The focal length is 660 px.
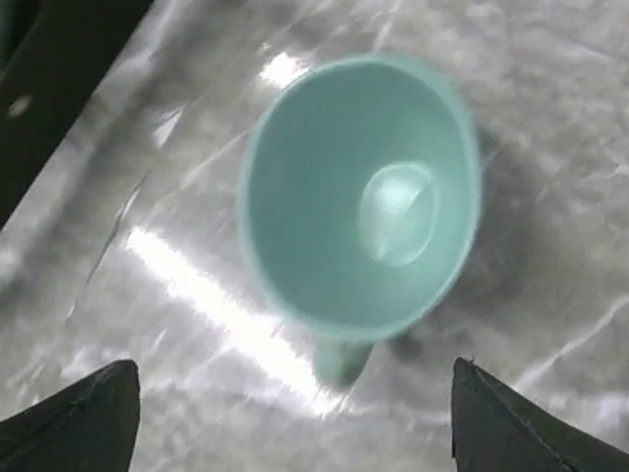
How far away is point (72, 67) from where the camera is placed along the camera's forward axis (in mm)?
294

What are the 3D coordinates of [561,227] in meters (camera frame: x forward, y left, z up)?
(0.253, -0.095, 0.003)

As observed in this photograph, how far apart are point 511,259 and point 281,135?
4.03 inches

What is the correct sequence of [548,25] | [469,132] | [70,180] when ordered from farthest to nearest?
[70,180] > [548,25] > [469,132]

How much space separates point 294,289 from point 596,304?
115 mm

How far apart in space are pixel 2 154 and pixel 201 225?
94mm

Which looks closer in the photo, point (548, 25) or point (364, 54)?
point (548, 25)

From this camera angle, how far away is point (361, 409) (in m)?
0.278

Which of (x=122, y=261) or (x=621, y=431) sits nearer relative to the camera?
(x=621, y=431)

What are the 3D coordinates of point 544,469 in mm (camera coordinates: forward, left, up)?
(83, -30, -31)

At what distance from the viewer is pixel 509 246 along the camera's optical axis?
0.852ft

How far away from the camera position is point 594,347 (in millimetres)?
245

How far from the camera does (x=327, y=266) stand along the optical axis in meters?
0.255

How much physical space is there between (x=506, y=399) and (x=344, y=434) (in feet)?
0.587

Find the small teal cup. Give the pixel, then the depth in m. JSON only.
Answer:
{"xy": [361, 224], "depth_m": 0.281}

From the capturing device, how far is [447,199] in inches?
10.38

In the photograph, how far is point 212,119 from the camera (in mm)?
316

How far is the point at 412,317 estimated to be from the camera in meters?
0.211
